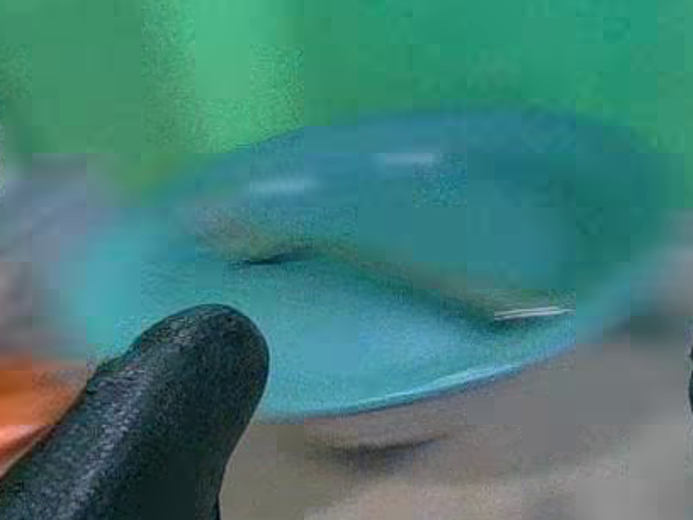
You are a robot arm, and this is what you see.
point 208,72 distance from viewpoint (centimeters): 41.9
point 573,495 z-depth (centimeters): 22.4
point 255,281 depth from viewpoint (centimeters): 27.8
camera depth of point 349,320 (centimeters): 24.6
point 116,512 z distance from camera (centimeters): 6.3
